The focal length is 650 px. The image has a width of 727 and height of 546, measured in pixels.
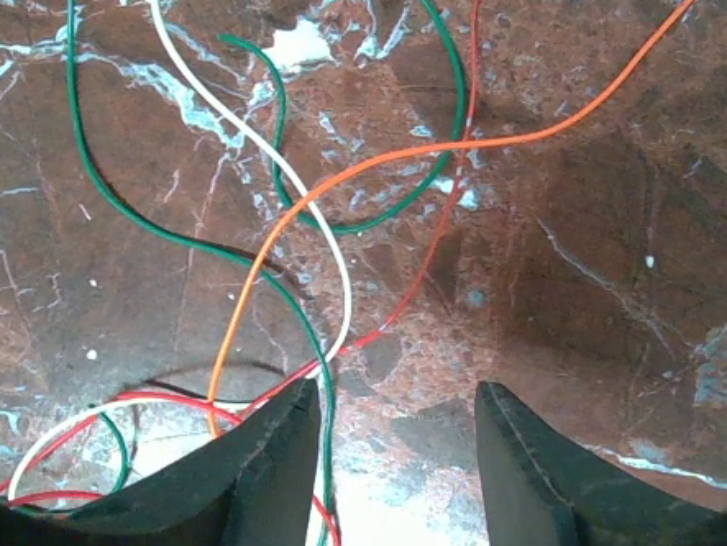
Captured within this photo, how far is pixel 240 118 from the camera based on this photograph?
207 mm

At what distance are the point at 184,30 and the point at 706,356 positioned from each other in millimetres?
189

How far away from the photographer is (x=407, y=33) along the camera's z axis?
19.6 centimetres

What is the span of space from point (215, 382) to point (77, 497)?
0.08 metres

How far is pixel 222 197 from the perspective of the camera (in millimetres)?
210

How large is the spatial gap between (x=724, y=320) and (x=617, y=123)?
0.07 metres

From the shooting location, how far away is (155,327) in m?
0.22

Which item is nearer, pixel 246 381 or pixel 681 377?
pixel 681 377

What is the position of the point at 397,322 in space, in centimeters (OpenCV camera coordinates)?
(1.1, 1.6, 20.3)

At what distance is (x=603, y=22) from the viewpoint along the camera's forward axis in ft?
0.61

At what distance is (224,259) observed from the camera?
0.21 meters

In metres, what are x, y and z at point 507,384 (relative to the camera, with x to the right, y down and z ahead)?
(0.045, 0.035, 0.198)

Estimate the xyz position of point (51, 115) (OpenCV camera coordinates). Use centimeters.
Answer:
(-10.1, -5.1, 21.8)

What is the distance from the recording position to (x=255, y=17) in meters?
0.20

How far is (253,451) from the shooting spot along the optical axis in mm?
96

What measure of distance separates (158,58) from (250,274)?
0.08 meters

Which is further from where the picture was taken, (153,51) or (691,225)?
(153,51)

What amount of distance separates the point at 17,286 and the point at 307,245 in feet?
0.34

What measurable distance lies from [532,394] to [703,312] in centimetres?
5.6

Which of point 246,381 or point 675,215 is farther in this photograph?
point 246,381

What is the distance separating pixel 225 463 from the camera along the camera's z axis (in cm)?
9.2
